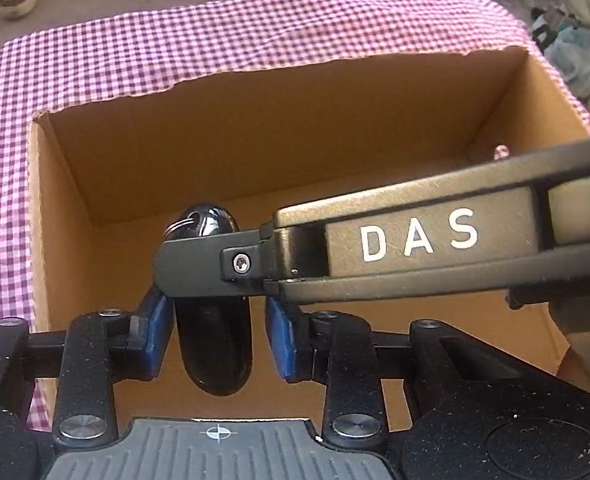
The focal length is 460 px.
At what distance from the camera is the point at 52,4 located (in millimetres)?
997

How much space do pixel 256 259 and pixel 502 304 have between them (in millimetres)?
249

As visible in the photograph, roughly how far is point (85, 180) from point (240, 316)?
5.89 inches

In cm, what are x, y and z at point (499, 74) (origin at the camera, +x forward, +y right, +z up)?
(26.8, 13.8, 10.2)

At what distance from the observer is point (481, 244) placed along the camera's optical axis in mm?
68

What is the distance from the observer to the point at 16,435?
0.177 ft

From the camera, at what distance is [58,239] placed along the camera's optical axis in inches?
7.16

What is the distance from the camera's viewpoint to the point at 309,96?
0.777ft

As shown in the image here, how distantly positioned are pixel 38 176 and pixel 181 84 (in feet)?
0.255

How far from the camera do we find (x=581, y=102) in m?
1.134

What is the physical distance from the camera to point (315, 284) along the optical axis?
3.34 inches

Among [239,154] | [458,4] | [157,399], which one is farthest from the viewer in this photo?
[458,4]

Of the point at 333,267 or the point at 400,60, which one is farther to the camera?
the point at 400,60

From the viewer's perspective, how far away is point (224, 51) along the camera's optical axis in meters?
0.356

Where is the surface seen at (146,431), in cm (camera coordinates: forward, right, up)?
(6.2, -2.1, -2.9)

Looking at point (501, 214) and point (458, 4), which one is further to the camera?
point (458, 4)

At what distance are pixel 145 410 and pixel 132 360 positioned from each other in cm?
15.0
